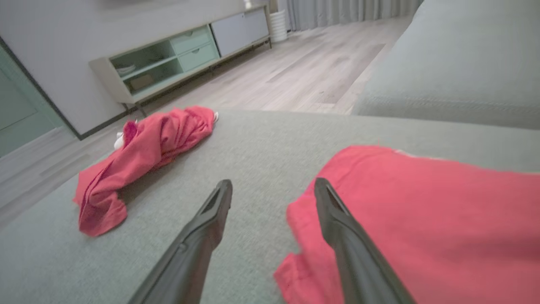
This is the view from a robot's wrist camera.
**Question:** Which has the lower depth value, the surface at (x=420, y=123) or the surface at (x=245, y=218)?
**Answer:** The surface at (x=245, y=218)

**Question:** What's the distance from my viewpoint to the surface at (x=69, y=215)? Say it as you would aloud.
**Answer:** Two hundred eighty-three millimetres

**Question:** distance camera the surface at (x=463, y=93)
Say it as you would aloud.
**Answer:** Three hundred forty-eight millimetres

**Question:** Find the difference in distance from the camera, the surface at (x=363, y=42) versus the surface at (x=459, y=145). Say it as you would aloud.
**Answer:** One thousand seven hundred forty-seven millimetres

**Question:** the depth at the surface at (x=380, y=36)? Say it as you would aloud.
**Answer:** One thousand nine hundred ninety-seven millimetres

